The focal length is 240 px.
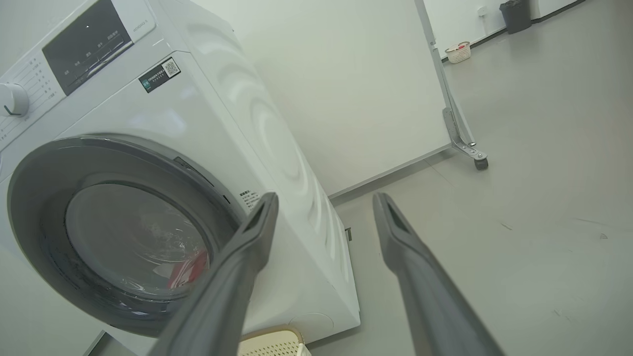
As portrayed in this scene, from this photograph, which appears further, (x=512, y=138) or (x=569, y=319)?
(x=512, y=138)

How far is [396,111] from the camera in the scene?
0.825 meters

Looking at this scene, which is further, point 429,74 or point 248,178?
point 429,74

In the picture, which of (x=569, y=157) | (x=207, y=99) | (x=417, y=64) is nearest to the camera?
(x=207, y=99)

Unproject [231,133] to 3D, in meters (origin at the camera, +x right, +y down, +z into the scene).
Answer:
(-0.124, -0.092, 0.350)

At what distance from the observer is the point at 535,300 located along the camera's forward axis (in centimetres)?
38.2

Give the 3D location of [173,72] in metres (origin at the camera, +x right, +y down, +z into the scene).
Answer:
(-0.189, -0.165, 0.317)

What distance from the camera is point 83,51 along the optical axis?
304 mm

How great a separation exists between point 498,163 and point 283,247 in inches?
25.39

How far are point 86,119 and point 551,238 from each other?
791 millimetres

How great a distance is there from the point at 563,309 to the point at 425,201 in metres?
0.442

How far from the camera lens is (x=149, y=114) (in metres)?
0.335

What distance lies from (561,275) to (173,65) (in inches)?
26.06

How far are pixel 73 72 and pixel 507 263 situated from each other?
768mm

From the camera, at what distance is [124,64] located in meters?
0.309

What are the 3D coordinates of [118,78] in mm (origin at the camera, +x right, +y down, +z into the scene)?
(-263, -159, 315)

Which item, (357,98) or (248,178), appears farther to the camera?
(357,98)

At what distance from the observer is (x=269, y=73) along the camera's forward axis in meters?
0.773

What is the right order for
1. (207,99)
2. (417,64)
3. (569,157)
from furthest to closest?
(417,64) > (569,157) > (207,99)

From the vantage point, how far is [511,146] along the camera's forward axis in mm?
683

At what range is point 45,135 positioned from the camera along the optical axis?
13.87 inches

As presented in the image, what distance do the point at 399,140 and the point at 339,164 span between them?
0.230 meters

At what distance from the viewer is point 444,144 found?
0.872m
